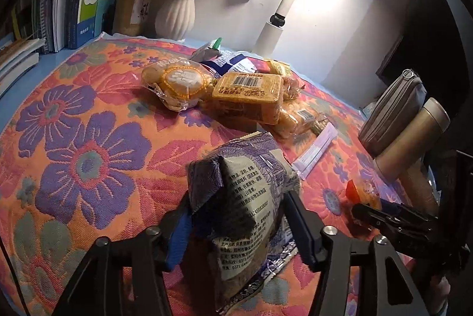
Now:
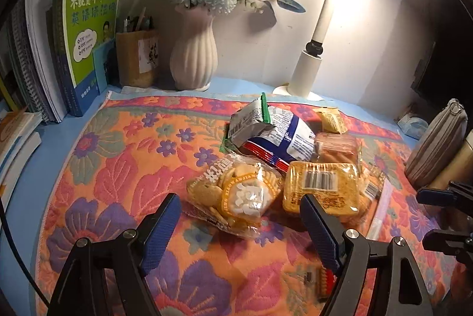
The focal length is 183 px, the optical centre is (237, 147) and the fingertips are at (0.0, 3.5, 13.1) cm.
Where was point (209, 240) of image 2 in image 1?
[146, 112]
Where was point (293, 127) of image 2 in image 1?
[238, 59]
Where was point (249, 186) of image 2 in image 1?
[186, 71]
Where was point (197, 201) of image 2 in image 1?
[146, 80]
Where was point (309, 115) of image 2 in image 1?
[259, 63]
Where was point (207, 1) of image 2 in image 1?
out of view
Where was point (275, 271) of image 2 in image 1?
[195, 146]
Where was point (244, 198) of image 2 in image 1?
[180, 75]
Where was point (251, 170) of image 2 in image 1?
[191, 65]
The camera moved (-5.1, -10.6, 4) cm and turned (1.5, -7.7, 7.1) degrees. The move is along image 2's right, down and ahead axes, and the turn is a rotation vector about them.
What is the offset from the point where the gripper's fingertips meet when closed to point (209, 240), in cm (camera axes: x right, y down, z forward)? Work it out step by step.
Same point in image 1: (146, 112)
Lens distortion: too large to triangulate
Depth by eye ≈ 14.9 cm
Right of the camera ≈ -2.6 cm
Down from the camera ≈ 8.4 cm
Offset = (right, down, depth) − fingertips = (-2.6, 8.4, 14.9) − (0.0, 3.5, 13.1) = (-2.6, 4.9, 1.8) cm
Between the fingers? no
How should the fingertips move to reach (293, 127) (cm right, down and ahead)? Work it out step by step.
Same point in image 1: (238, 59)
Lens distortion: too large to triangulate
Depth by eye ≈ 22.5 cm
Right of the camera ≈ 7.1 cm
Down from the camera ≈ -2.5 cm
Offset = (right, down, depth) − fingertips = (7.1, -2.5, 22.5) − (0.0, 3.5, 13.1) = (7.1, -6.0, 9.4) cm
Between the fingers? no
